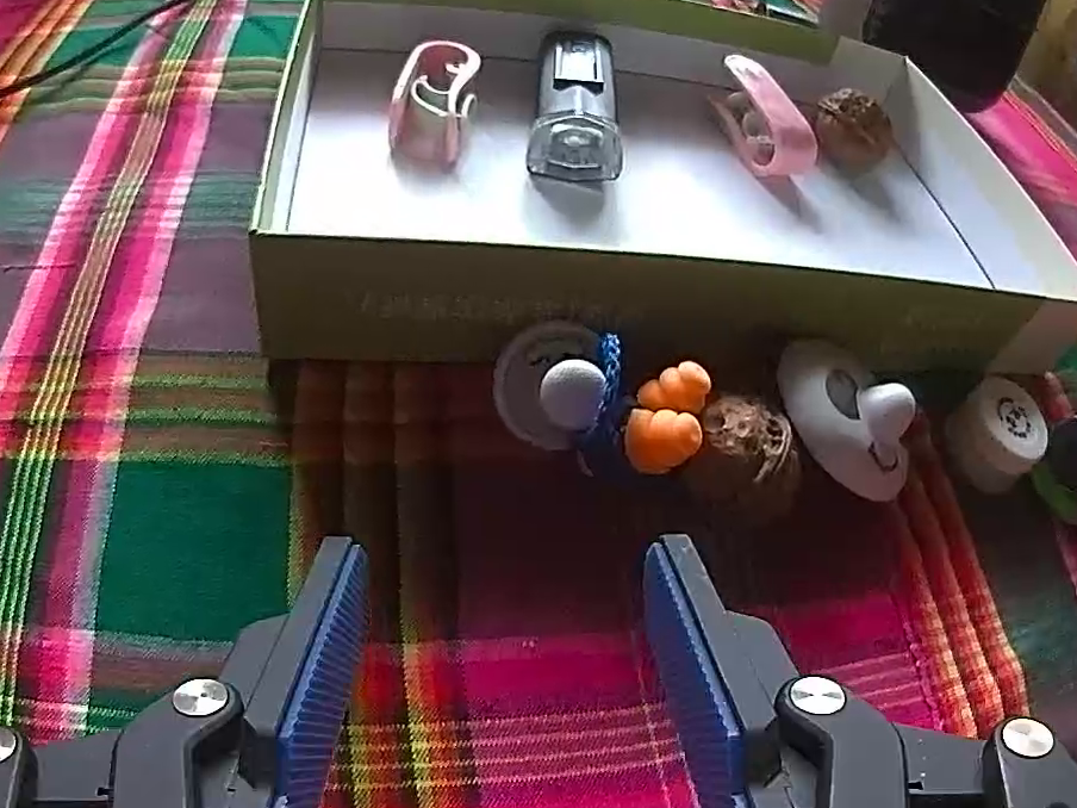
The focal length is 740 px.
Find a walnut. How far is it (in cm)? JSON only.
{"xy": [854, 131], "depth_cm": 23.2}
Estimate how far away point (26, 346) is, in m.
0.146
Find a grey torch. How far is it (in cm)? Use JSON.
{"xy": [572, 119], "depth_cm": 19.6}
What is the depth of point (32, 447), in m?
0.131
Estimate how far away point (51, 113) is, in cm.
20.3
